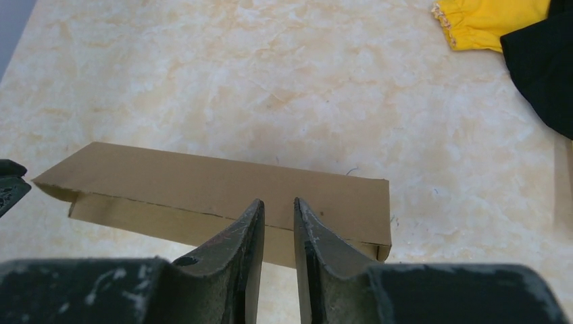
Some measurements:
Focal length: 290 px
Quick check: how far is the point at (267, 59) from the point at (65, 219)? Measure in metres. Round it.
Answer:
0.41m
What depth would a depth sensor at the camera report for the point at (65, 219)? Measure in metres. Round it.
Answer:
0.46m
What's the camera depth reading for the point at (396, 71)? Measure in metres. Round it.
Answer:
0.41m
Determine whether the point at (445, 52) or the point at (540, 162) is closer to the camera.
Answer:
the point at (540, 162)
